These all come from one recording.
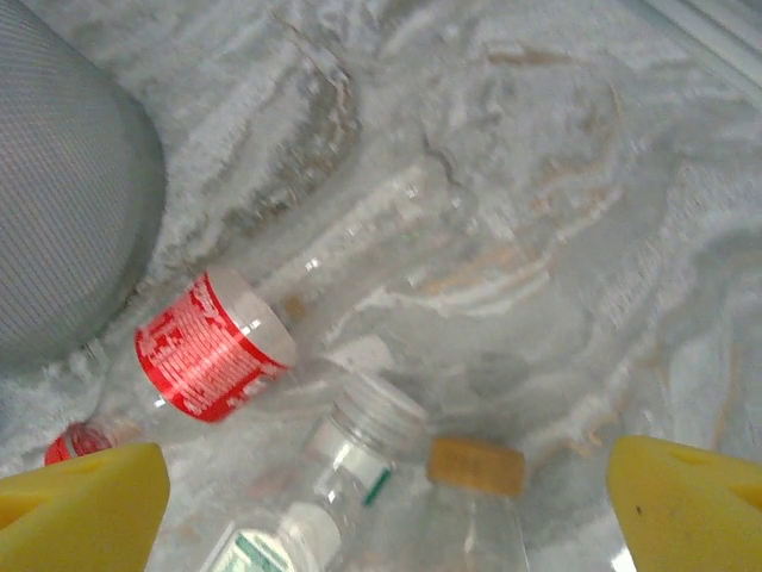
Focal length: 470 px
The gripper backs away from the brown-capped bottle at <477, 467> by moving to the left.
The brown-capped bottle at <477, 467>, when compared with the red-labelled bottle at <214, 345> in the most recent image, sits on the right.
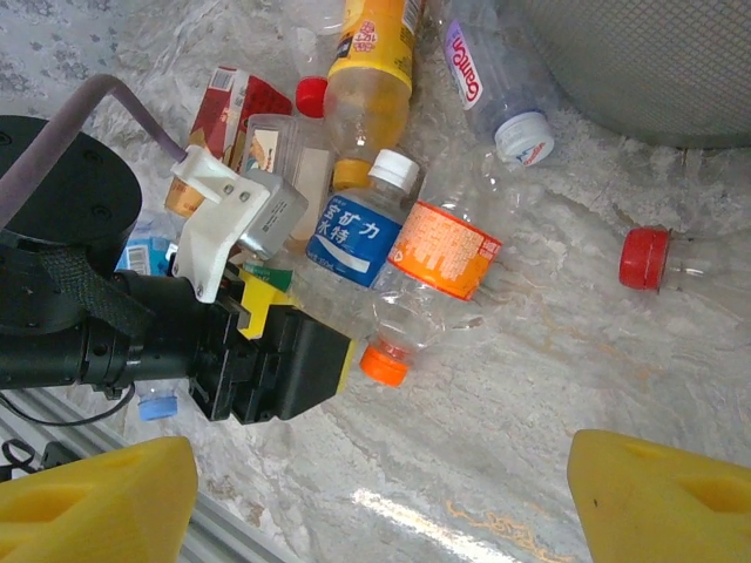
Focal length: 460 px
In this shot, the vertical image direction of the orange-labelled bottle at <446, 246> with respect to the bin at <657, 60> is down.
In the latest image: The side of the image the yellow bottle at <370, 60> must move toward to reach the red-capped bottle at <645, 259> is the right.
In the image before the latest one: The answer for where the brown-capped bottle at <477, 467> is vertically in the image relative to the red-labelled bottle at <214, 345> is down.
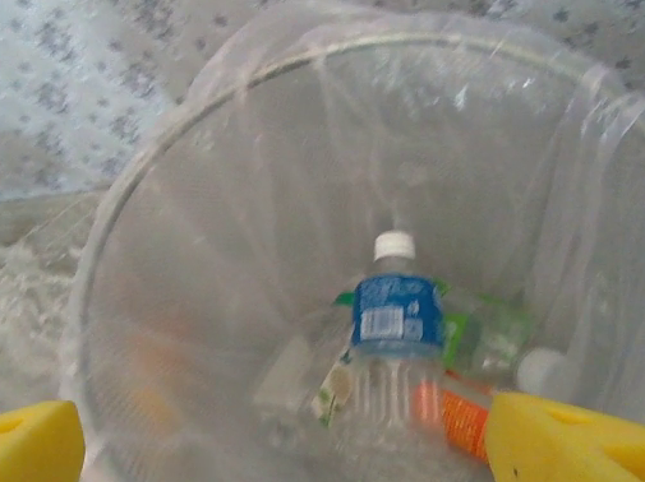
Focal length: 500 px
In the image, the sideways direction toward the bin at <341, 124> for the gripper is right.
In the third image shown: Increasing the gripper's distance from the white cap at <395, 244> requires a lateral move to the left.
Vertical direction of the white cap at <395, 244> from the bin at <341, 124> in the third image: down
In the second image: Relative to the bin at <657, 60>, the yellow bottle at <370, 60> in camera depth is farther.
